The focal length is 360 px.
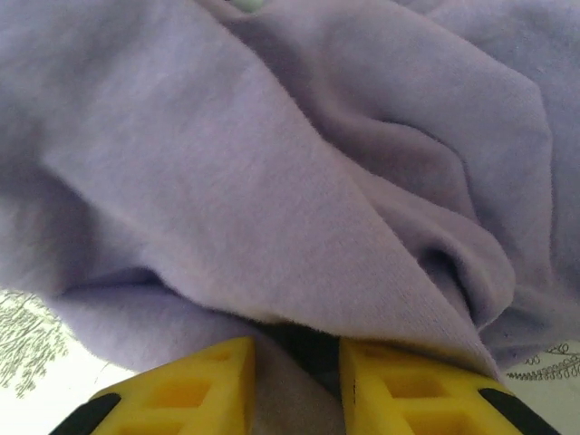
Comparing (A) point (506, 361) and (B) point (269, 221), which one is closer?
(B) point (269, 221)

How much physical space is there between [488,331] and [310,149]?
8.4 centimetres

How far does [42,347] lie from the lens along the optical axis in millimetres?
143

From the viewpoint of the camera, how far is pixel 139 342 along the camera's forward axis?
87mm

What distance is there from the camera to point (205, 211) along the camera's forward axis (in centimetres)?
6.8

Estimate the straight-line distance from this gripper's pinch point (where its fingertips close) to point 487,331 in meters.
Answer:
0.059

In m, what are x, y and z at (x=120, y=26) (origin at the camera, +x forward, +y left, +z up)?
(0.064, 0.032, 0.035)

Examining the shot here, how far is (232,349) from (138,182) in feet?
0.139

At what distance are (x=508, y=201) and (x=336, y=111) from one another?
0.055 metres

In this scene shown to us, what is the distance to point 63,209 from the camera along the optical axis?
0.078m

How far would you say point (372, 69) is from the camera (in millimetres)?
89

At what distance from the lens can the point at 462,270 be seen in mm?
84

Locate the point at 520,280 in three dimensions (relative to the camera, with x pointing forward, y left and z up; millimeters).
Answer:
(101, -66, -18)

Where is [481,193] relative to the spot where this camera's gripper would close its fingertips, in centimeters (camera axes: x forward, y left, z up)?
(0.7, -5.2, 4.2)

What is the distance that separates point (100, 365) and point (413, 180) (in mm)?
135

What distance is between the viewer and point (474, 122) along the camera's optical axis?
9.4cm

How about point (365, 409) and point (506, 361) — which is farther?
point (506, 361)

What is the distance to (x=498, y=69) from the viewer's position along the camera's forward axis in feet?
0.294

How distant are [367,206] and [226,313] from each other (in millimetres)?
45

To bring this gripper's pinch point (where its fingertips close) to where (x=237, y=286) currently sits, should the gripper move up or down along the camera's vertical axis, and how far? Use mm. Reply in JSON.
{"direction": "up", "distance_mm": 22}

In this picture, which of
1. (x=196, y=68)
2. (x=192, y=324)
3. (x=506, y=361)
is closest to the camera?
(x=196, y=68)

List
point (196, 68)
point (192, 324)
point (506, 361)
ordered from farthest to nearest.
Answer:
point (506, 361) → point (192, 324) → point (196, 68)

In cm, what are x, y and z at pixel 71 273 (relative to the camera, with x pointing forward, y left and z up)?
(8.6, 5.4, -1.4)

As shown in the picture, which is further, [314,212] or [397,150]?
[397,150]

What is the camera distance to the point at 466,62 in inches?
3.48

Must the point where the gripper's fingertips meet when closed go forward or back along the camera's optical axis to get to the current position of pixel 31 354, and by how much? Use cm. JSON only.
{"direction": "forward", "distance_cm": 5.0}
